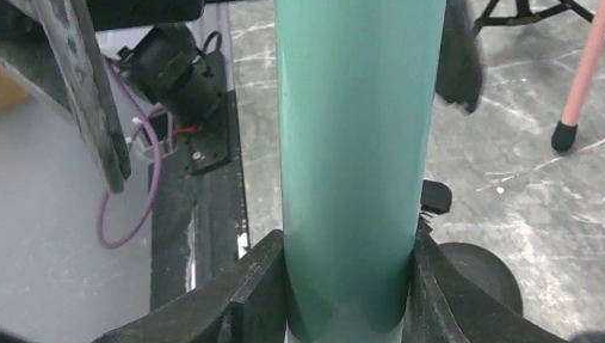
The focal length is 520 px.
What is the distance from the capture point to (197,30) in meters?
0.806

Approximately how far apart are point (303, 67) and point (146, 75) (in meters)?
0.516

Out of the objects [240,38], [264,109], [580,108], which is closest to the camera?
[580,108]

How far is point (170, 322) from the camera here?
0.085 meters

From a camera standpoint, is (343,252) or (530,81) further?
(530,81)

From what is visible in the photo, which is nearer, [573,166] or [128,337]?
[128,337]

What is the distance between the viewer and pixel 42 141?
82.5 cm

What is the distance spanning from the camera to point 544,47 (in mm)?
511

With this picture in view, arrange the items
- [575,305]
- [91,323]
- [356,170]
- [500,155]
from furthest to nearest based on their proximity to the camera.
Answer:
[91,323] → [500,155] → [575,305] → [356,170]

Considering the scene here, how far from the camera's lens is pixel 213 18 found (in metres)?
0.802

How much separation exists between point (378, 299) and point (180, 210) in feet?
1.708

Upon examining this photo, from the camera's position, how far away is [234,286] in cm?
10.2

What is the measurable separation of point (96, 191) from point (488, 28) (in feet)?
1.731

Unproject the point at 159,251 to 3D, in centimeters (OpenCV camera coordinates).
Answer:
(-15.6, 8.9, 59.7)

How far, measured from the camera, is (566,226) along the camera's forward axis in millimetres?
409

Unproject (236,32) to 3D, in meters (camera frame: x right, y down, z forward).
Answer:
(-0.091, -0.198, 0.762)

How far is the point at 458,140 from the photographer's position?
50.1cm

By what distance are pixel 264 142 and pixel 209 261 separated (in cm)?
15.1

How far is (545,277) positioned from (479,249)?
0.190 ft

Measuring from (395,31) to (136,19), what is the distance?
4.02 inches

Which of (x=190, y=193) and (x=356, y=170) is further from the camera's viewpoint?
(x=190, y=193)

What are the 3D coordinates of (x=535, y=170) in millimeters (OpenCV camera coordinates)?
(211, -1, 447)

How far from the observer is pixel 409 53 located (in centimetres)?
9.4
